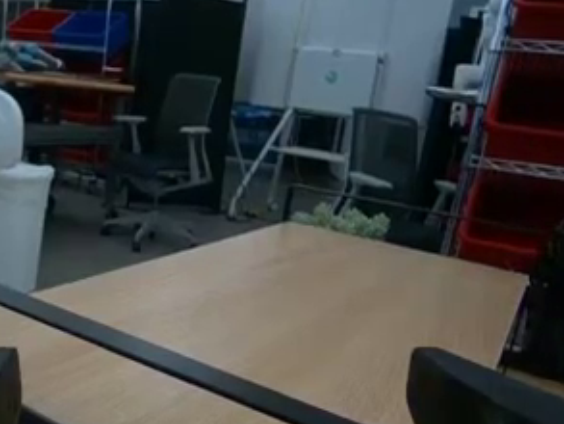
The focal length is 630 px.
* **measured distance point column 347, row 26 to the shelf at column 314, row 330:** 464 cm
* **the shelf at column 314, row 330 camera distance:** 32 cm
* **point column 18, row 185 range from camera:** 260 cm
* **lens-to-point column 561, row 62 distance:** 176 cm
